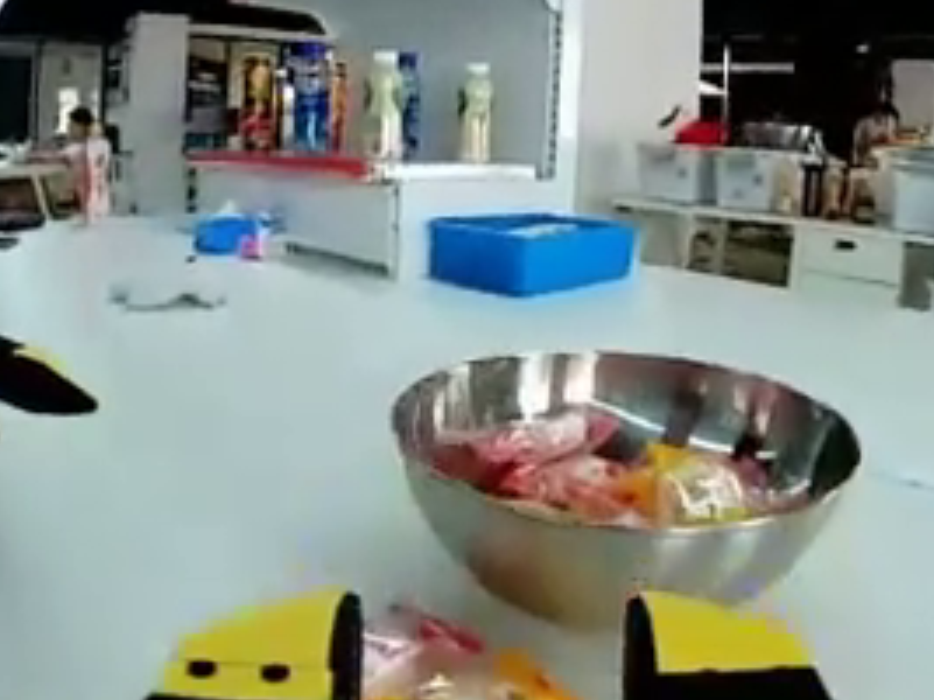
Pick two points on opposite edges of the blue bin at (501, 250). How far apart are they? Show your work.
Physical size: about 30.9 cm
Opposite edges: (432, 255), (631, 255)
Size in pixels = 631 - 432 = 199 px
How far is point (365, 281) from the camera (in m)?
1.043
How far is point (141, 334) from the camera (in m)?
0.709
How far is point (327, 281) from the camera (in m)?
1.033
